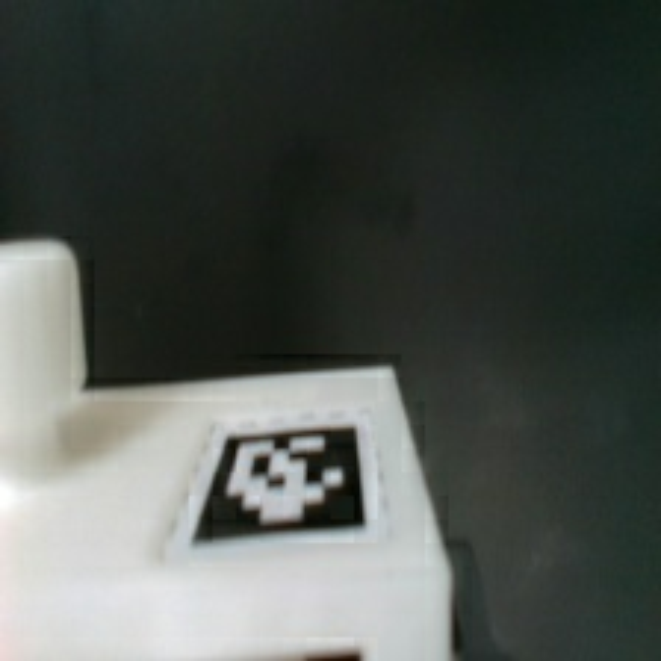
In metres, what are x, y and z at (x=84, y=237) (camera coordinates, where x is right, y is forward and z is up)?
(-0.068, 0.127, 0.013)

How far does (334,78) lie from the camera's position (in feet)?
0.403

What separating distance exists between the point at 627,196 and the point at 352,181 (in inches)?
2.98

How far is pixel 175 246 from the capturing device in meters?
0.128

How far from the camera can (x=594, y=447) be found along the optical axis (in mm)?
140

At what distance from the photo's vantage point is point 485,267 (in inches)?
5.17

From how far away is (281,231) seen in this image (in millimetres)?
129

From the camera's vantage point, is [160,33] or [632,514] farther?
[632,514]

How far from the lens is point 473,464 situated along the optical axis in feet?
0.461

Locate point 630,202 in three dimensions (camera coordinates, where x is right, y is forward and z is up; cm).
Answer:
(8.1, 12.9, 1.9)

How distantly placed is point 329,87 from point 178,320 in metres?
0.055

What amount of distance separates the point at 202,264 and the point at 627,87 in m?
0.118

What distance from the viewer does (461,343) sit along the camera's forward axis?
135 mm

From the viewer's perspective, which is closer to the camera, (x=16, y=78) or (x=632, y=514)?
(x=16, y=78)

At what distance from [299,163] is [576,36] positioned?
75mm

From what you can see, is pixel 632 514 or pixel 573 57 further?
pixel 632 514

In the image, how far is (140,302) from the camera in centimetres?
13.1

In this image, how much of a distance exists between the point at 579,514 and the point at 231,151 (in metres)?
0.120

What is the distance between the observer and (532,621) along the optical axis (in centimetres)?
14.9

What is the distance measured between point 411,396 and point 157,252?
7.5 centimetres

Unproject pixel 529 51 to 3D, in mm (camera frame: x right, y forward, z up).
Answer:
(51, 123, 40)
